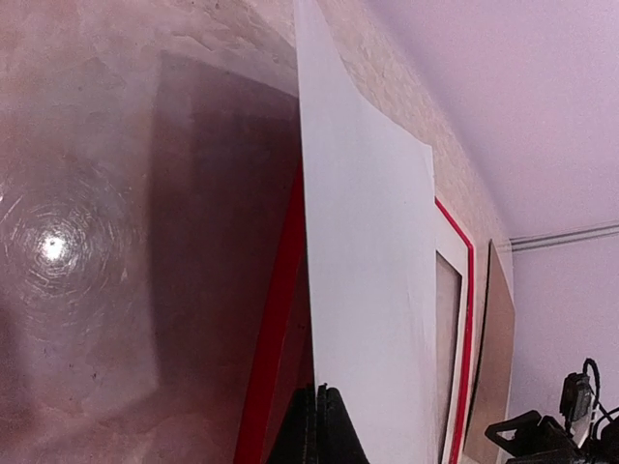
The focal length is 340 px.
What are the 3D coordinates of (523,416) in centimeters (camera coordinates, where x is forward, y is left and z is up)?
(33.5, -27.4, -23.6)

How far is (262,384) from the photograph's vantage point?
160mm

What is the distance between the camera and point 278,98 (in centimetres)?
21.9

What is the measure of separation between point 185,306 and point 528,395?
3.022ft

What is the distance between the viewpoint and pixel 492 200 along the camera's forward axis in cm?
70.8

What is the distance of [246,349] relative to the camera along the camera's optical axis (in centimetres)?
16.9

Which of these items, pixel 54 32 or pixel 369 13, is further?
pixel 369 13

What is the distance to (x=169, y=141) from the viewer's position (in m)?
0.154

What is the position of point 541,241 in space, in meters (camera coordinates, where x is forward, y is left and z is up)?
(0.834, -0.667, -0.025)

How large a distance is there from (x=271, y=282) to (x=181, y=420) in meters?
0.089

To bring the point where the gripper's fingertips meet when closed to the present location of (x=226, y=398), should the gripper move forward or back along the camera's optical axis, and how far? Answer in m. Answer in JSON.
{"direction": "forward", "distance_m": 0.060}

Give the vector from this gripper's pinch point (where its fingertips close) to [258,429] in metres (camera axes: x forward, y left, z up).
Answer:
(0.053, 0.027, -0.046)

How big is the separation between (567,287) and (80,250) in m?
1.027

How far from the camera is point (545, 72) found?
0.405m

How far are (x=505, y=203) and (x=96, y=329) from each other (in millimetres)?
839

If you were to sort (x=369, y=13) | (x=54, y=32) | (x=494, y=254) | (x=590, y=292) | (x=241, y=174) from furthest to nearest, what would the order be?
(x=590, y=292) > (x=494, y=254) > (x=369, y=13) > (x=241, y=174) > (x=54, y=32)

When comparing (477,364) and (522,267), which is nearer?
(477,364)

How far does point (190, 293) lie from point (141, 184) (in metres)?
0.055

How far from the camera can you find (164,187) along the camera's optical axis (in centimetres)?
14.9

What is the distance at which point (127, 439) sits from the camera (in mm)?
112

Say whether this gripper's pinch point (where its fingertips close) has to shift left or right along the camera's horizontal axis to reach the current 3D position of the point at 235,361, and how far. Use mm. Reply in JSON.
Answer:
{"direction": "left", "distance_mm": 39}

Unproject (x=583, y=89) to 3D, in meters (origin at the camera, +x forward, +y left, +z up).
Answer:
(0.401, -0.450, 0.236)

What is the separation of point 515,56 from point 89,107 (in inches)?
20.99

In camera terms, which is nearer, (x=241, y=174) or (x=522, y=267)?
(x=241, y=174)

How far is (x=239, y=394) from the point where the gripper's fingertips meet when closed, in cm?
8.3

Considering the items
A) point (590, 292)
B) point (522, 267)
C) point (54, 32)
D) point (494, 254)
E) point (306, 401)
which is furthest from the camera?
point (522, 267)

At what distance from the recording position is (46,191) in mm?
107
